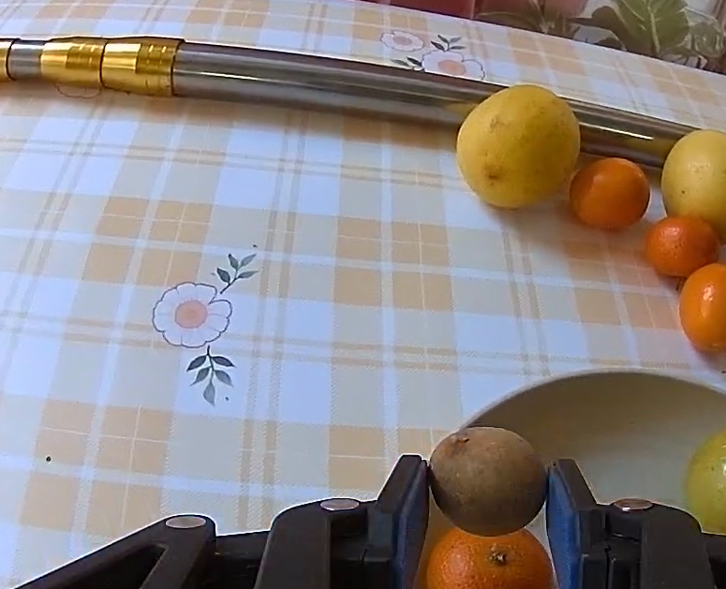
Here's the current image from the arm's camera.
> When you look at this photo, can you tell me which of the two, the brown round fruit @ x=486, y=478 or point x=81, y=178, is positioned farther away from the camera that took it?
point x=81, y=178
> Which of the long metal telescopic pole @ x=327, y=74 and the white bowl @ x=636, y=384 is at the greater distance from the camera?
the long metal telescopic pole
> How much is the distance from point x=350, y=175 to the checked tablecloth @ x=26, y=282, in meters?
0.156 metres
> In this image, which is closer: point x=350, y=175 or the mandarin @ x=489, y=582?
the mandarin @ x=489, y=582
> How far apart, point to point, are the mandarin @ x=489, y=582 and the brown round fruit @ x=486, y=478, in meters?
0.058 metres
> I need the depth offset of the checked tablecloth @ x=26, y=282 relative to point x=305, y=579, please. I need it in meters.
0.185 metres
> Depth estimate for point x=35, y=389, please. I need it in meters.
0.239 metres
